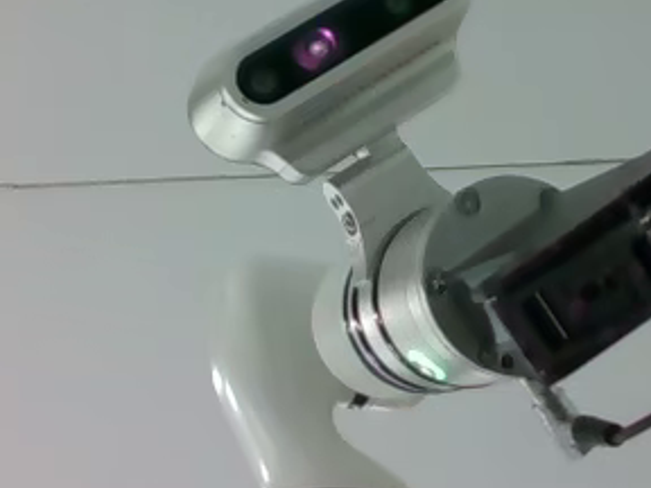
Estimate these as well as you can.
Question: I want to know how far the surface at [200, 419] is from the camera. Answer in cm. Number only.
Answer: 126.2

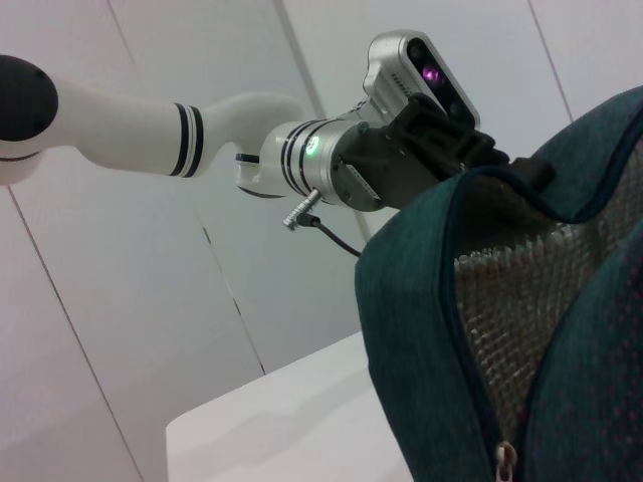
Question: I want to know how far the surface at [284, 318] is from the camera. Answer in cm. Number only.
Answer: 131.5

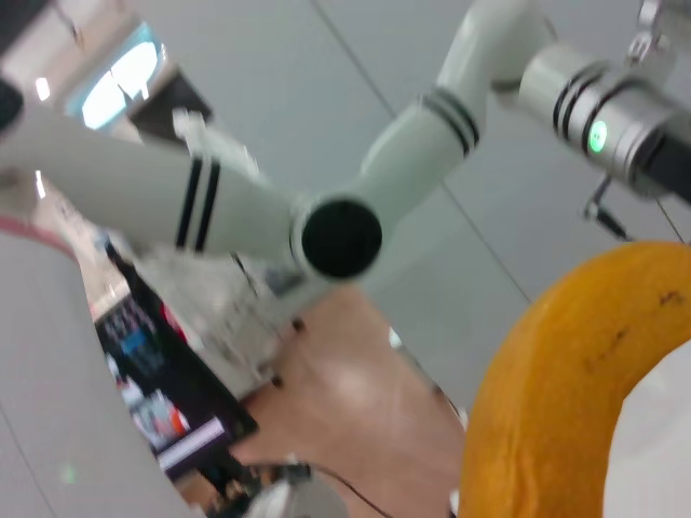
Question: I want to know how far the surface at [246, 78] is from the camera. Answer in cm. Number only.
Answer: 126.1

